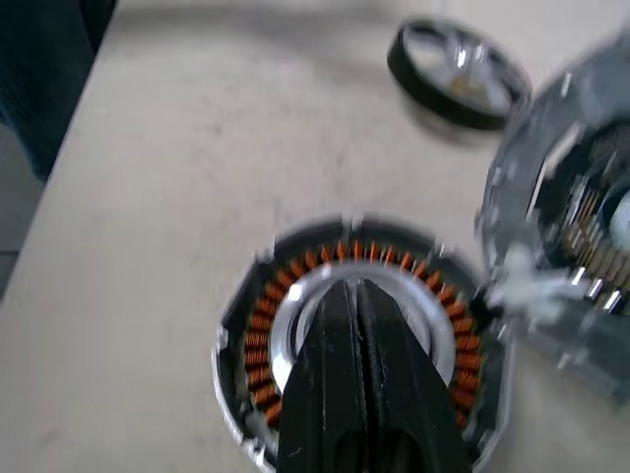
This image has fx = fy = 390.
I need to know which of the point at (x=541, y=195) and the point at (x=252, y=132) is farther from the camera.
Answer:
the point at (x=252, y=132)
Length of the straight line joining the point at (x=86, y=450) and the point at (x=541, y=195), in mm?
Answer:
170 millimeters
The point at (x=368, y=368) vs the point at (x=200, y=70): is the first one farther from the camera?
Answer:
nope
